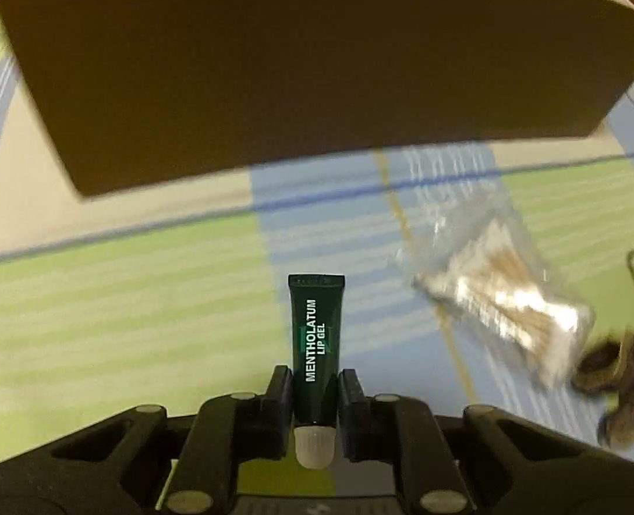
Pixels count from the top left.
**Pixel x=527, y=44 closer than pixel x=246, y=2?**
No

**Let me check the distance from pixel x=355, y=192 to pixel x=205, y=350. Give it in inches. Leave out the unit.**
4.2

**What distance separates pixel x=15, y=347 from the camera in inches? Leave out the unit.**
6.2

**How far does pixel x=205, y=350 lie from the point of view of this shot in inches? Leave out the unit.**
6.8

**Need to know the nearer one: pixel x=355, y=192 or pixel x=110, y=150.**
pixel x=110, y=150

**Give the depth of pixel x=12, y=409 relative to the camera. Give it in inches. Leave out the unit.**
5.7

**Judging from the image, how far is pixel x=15, y=347 from pixel x=12, y=409 in inches? Leave out the unit.**
1.1

